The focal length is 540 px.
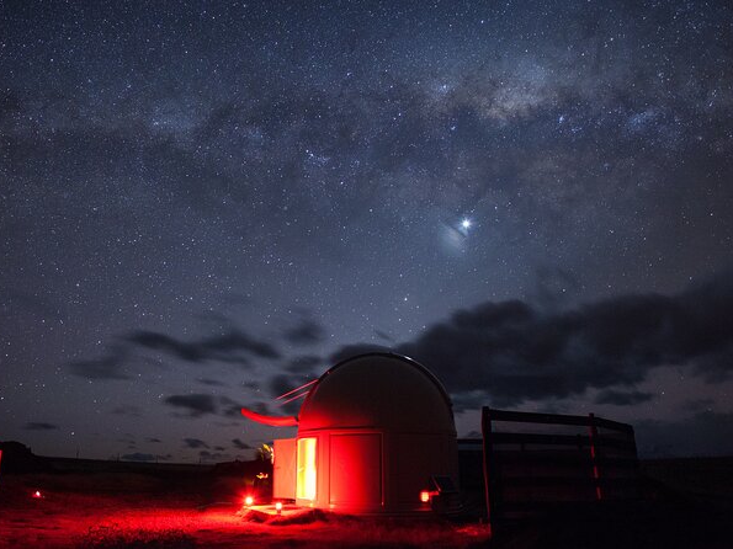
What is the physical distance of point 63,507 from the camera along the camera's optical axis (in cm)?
1639

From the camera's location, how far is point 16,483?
24044 millimetres

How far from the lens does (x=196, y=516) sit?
15.1 meters

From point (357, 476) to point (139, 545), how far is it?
20.5ft

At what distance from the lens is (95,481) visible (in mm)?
31980

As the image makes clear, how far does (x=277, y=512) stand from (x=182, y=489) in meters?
20.6

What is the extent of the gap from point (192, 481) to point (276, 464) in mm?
26844

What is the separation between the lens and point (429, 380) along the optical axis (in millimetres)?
16567

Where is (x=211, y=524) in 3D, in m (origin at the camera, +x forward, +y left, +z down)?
(13.14, 3.79, 6.16)

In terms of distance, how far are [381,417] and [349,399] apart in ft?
3.71

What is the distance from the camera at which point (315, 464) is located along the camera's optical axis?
1529 centimetres

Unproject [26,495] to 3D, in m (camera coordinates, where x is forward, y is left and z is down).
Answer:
(18.15, 11.51, 7.55)

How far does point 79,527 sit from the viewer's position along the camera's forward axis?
12.2 metres

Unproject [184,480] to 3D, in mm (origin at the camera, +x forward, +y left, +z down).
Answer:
(41873, 14172, 16197)

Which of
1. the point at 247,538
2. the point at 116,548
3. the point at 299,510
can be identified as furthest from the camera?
the point at 299,510

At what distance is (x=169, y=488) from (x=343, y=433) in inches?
908

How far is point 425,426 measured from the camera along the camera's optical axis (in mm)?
15028

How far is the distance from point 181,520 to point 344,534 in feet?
16.7

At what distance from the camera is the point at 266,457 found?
2275 centimetres

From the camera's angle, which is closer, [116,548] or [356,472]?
[116,548]

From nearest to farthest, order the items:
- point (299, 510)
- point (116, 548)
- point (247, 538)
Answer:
point (116, 548) < point (247, 538) < point (299, 510)

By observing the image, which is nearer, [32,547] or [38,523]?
[32,547]

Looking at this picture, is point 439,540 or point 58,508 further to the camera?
point 58,508
